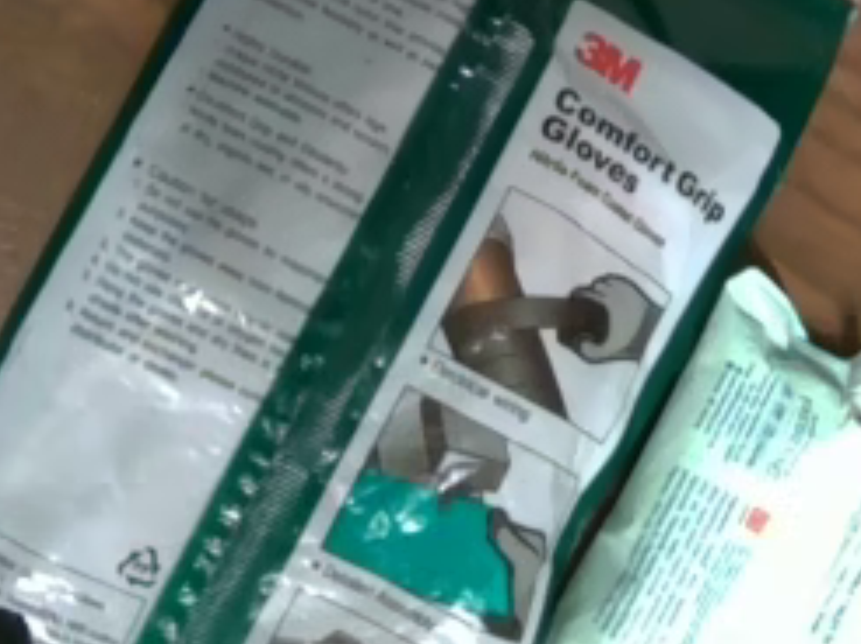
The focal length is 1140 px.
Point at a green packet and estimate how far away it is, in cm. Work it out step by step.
Pixel: (274, 470)
Edges: (67, 211), (601, 504)
Span in pixels = √((601 − 67)² + (504 − 211)²) = 609 px
Real span ≈ 13.2 cm
Distance from the camera = focal length × real span / span in pixels = 1140 × 13.2 / 609 = 24.7 cm
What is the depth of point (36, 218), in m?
0.24
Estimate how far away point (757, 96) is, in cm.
27.0
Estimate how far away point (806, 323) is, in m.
0.28
